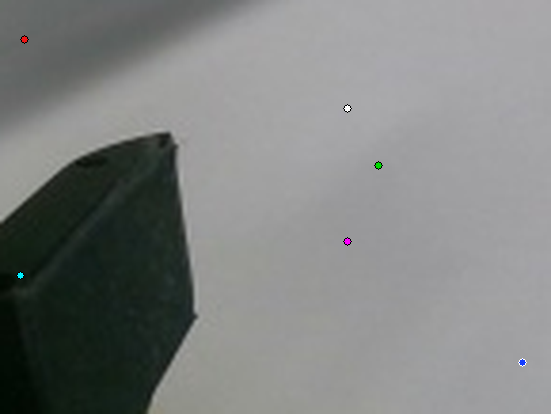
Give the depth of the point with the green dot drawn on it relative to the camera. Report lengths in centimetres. 22.8
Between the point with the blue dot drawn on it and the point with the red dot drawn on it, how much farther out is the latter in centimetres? 3.8
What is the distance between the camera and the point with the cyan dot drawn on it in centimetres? 7.8
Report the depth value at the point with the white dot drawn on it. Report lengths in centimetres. 23.6
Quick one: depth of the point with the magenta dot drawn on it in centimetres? 21.8
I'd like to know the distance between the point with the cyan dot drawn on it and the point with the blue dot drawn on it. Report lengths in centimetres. 15.6
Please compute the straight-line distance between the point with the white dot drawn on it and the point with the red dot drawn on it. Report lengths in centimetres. 9.0
